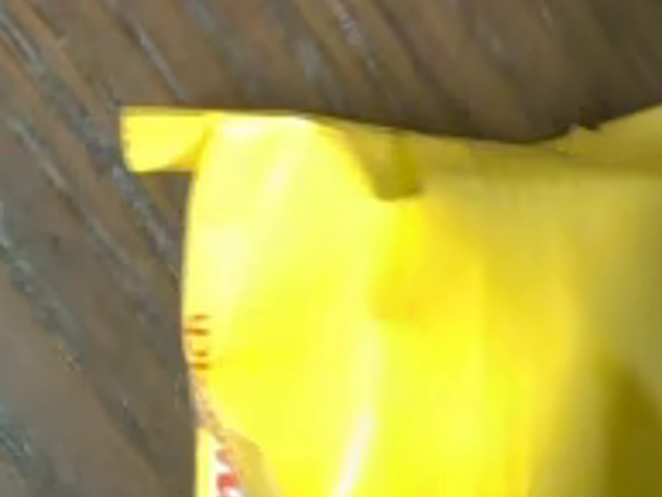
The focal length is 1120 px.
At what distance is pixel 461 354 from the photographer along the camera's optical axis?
0.073 m

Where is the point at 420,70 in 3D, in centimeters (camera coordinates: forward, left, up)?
(10.9, -0.9, 1.7)

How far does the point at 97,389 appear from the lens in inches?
4.05

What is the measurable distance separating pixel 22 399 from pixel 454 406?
0.153 feet

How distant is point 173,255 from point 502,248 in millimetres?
40

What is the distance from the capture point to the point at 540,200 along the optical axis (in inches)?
2.91

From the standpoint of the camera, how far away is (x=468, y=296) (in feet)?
0.241

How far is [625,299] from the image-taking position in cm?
7.2

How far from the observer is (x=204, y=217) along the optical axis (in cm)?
9.0

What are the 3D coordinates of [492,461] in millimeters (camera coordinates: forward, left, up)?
(71, -11, -14)

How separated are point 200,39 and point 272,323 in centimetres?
3.5

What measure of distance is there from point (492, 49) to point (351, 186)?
0.120 feet

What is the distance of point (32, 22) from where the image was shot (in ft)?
0.342

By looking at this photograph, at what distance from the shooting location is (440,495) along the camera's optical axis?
71 millimetres

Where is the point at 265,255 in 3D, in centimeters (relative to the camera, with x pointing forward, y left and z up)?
(8.4, 0.5, -0.1)

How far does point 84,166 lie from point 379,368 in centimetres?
4.2

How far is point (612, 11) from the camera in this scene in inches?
4.40
